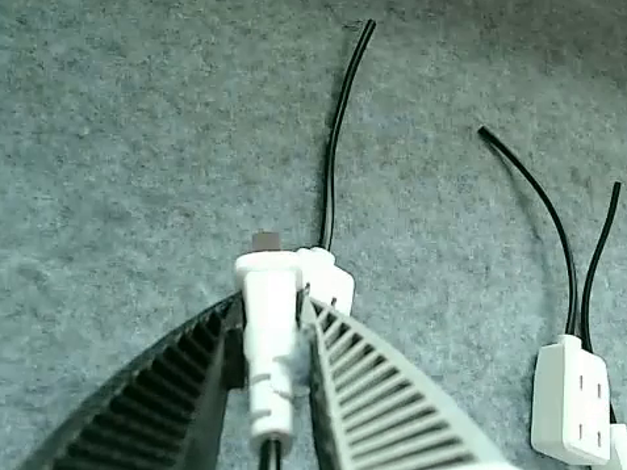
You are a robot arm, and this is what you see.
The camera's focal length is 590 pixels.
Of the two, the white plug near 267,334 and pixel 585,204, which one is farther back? pixel 585,204
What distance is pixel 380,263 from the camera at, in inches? 10.5
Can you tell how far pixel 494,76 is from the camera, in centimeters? 35.3
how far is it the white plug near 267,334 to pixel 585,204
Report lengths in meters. 0.288
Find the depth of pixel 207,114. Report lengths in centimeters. 25.0
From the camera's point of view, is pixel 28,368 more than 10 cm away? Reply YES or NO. YES
